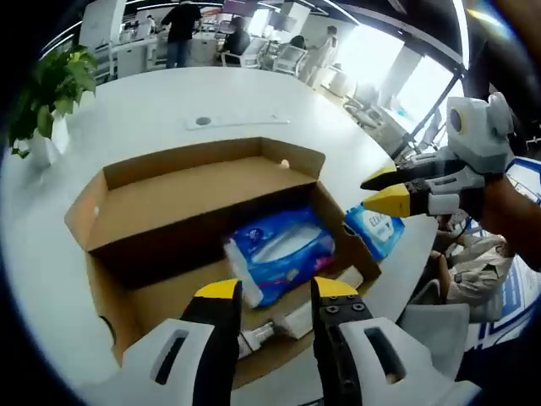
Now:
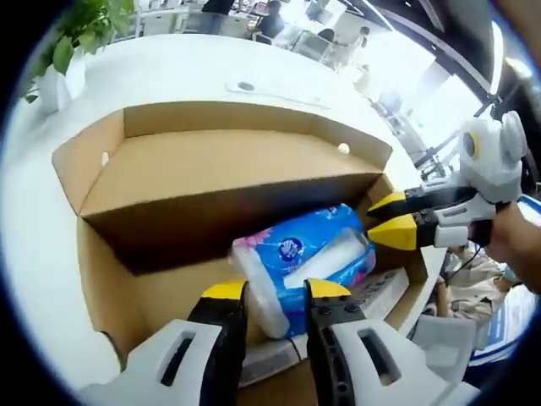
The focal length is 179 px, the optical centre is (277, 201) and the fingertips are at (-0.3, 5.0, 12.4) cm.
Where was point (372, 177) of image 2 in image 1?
[310, 185]
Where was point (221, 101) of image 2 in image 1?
[180, 147]
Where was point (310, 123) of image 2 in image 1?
[257, 146]
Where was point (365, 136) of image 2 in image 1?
[303, 150]
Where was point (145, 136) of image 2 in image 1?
[124, 186]
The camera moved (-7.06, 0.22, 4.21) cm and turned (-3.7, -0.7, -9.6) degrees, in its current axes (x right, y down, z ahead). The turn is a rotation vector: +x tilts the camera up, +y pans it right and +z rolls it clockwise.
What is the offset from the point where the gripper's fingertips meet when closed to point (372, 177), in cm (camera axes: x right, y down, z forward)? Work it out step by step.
In image 1: (310, 185)
Lens distortion: too large to triangulate
Estimated depth ≈ 19.0 cm
Right of the camera ≈ 11.3 cm
Down from the camera ≈ -2.9 cm
Offset = (right, down, depth) − fingertips = (11.3, -2.9, 19.0) − (-0.3, 5.0, 12.4) = (11.6, -7.9, 6.6) cm
Is that point where the fingertips would close? no
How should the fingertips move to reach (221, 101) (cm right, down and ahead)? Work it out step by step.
In image 1: (180, 147)
Lens distortion: too large to triangulate
Estimated depth ≈ 19.5 cm
Right of the camera ≈ -7.2 cm
Down from the camera ≈ -12.7 cm
Offset = (right, down, depth) − fingertips = (-7.2, -12.7, 19.5) − (-0.3, 5.0, 12.4) = (-6.9, -17.7, 7.1) cm
Is that point where the fingertips would close? no
